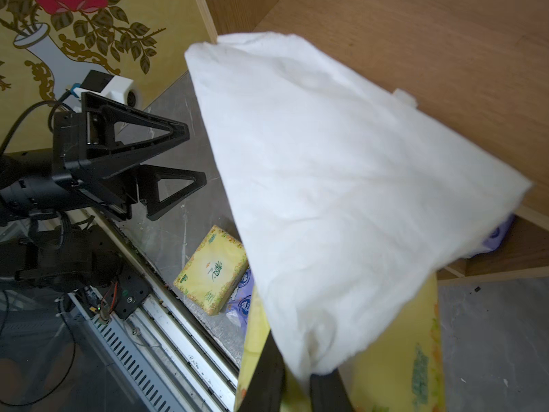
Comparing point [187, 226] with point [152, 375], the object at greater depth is point [187, 226].
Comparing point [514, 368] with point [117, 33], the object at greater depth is point [117, 33].
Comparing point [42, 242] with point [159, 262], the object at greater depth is point [159, 262].
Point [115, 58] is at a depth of five hundred seventy-seven millimetres.
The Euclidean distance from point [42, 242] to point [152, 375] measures two hundred sixty-three millimetres.
